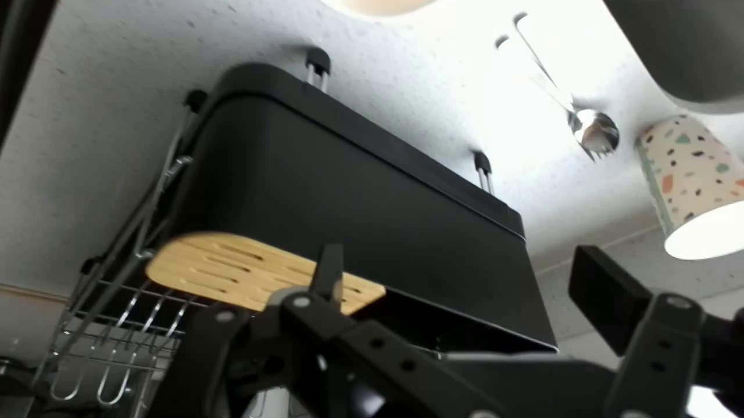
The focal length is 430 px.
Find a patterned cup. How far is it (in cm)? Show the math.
Location: (693, 169)
Opposite edges: (678, 116), (719, 255)
Size in the image = √((719 - 678)² + (255 - 116)²) = 145 px
Physical size ≈ 13.0 cm
Distance from the camera = focal length · physical size / size in the image = 430 · 13.0 / 145 = 38.6 cm
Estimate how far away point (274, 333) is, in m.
0.111
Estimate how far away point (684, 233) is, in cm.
35.3
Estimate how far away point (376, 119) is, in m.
0.382
